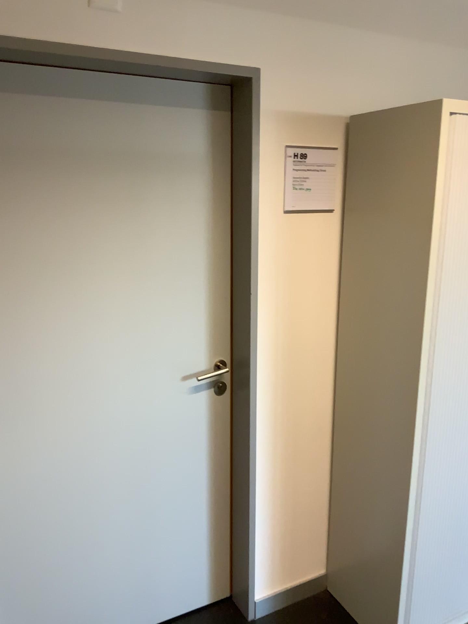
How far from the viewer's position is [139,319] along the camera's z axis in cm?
174

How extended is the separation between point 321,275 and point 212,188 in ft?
1.66

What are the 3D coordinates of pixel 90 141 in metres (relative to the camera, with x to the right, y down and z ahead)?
(-0.43, -0.49, 1.55)

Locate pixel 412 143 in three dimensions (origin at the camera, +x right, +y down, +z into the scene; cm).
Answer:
(53, -48, 154)

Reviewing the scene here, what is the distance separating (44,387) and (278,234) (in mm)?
916

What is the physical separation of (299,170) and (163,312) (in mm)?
671

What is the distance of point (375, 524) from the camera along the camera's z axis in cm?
187

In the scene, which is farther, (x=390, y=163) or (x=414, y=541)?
(x=414, y=541)

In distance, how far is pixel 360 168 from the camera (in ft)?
5.79

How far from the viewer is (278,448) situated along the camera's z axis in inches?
76.9

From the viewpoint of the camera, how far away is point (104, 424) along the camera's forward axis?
176cm

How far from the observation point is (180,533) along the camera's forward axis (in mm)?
1988

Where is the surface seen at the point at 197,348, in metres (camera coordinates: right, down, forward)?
(-0.13, 0.16, 1.88)

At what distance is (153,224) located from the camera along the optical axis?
170 cm

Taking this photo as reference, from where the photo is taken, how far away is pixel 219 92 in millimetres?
1703

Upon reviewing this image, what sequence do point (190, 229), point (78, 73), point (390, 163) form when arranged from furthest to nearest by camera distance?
point (190, 229)
point (390, 163)
point (78, 73)

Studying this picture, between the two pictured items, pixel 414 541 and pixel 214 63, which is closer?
pixel 214 63

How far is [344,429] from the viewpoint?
6.45ft

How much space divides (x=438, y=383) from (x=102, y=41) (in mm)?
1418

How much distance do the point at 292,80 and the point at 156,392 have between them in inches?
45.2

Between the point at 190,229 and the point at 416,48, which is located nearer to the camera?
the point at 190,229

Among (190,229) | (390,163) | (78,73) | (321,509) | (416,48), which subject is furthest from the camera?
(321,509)

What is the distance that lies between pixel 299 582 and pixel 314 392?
828 millimetres
